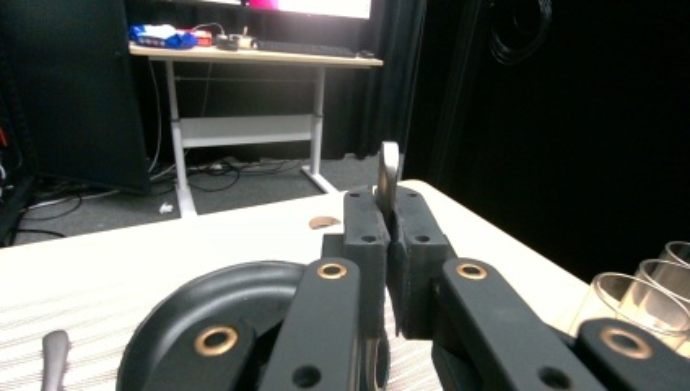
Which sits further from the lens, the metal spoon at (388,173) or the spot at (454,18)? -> The spot at (454,18).
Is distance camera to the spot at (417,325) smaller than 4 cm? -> No.
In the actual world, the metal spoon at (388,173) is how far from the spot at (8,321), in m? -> Around 0.401 m.
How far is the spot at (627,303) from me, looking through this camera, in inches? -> Around 11.2 in.
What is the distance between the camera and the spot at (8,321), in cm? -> Around 31.7 cm.
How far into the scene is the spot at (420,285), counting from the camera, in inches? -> Around 3.2 in.
